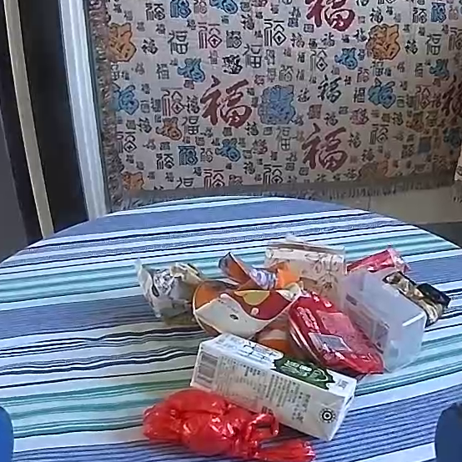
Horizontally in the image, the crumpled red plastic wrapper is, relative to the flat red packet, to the left.
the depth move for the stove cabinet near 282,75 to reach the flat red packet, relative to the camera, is closer
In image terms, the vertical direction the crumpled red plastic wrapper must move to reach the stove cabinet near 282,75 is up.
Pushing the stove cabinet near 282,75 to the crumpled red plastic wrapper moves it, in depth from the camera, closer
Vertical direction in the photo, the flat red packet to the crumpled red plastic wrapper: down.
